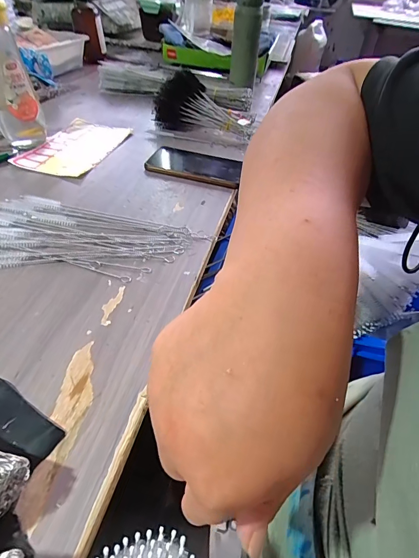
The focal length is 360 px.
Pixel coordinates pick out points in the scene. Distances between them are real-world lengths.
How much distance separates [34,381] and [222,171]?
0.406 meters

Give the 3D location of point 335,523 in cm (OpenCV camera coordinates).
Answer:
(9.1, 17.7, 25.7)

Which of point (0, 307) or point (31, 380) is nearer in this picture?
point (31, 380)

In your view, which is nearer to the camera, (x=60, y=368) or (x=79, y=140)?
(x=60, y=368)

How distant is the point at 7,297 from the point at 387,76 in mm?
386

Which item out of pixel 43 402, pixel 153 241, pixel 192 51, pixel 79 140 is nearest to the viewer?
pixel 43 402

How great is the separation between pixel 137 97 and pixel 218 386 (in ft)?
2.639

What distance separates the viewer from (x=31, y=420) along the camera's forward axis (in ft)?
0.931

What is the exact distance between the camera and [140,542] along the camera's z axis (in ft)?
0.717

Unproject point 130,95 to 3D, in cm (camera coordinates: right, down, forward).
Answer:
(-17.4, -40.6, 79.4)

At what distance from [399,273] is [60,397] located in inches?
16.92

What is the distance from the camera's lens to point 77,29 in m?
0.917

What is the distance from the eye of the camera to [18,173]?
54.2 cm

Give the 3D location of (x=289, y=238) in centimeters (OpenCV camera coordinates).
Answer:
(3.5, -1.7, 15.3)

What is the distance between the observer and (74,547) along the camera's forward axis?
23.0 cm

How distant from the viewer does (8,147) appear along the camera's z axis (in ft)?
1.947

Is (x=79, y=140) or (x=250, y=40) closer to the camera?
(x=79, y=140)

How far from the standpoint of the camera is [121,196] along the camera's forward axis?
51.5 cm

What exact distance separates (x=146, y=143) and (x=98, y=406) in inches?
19.69

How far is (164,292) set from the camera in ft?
1.278

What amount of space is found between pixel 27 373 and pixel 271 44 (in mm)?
963

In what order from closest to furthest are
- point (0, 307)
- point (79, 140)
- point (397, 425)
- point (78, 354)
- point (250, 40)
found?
point (397, 425)
point (78, 354)
point (0, 307)
point (79, 140)
point (250, 40)

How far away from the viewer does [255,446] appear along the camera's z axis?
0.128 meters
